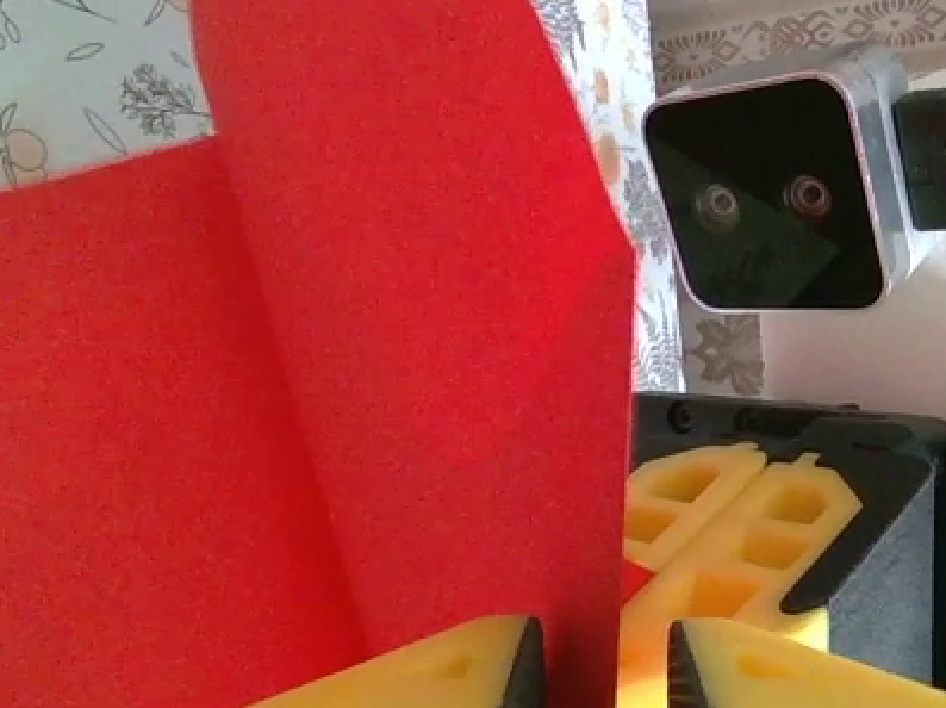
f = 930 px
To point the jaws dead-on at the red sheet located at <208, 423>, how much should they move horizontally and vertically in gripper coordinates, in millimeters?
To center the red sheet located at <208, 423> on the tool axis, the gripper moves 86 millimeters left and 37 millimeters down.
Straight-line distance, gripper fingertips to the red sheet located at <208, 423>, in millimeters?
The fingertips are 139 millimeters from the red sheet located at <208, 423>.
